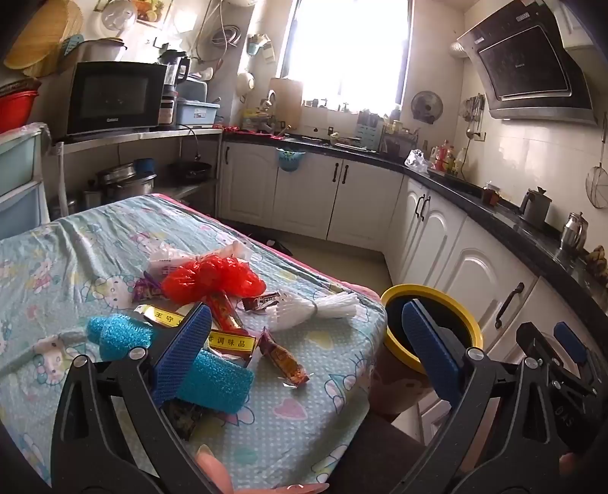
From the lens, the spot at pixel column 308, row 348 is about 0.28 m away.
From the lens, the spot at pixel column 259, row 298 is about 0.34 m away.
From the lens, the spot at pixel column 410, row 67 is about 1.51 m away.
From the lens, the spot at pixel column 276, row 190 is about 1.59 m away.
